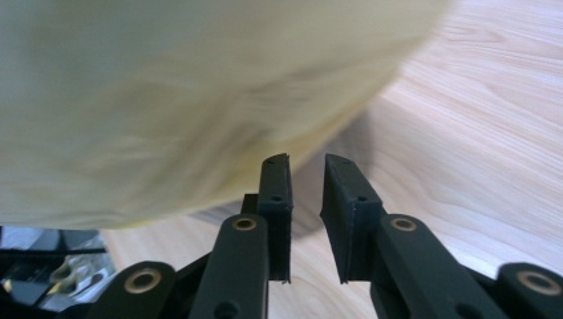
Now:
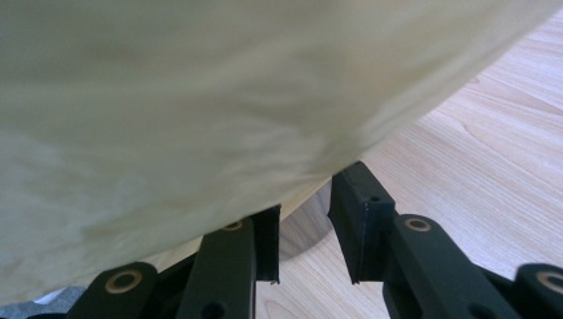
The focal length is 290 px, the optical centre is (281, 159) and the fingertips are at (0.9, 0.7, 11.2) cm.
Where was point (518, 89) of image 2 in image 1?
[548, 43]
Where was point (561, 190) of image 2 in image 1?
out of view
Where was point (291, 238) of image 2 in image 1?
[299, 219]
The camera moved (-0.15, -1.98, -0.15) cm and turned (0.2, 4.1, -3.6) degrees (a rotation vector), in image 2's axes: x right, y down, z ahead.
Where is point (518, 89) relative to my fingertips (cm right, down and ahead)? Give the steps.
In image 1: (548, 43)
Lens distortion: small
With the camera's turn undone = (548, 43) rotated by (-0.2, -4.1, 3.6) degrees = (518, 66)
Disparity in y = 66 - 89 = -23 px
Pixels from centre = 66 - 159 = -93 px
Depth = (focal length * move down - pixels from centre * move ahead) / disparity = (290 * (-1.98) - (-93) * (-0.15)) / (-23) = (-574.2 - 13.95) / (-23) = -588.15 / (-23) = 25.6 cm
Right of the camera: about 21.2 cm
Down from the camera: about -6.2 cm
Offset = (right, down, depth) - fingertips = (21.2, -6.2, 25.6) - (0.9, 0.7, 11.2) = (20.3, -6.9, 14.4) cm
If I closed now, would that point be between the fingertips? no
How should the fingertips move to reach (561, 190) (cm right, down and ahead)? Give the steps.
In image 1: out of view, so can't triangulate
Estimated depth: about 21.2 cm
Right of the camera: about 20.7 cm
Down from the camera: about 2.3 cm
Offset = (right, down, depth) - fingertips = (20.7, 2.3, 21.2) - (0.9, 0.7, 11.2) = (19.8, 1.6, 10.0) cm
If I closed now, would that point be between the fingertips? no
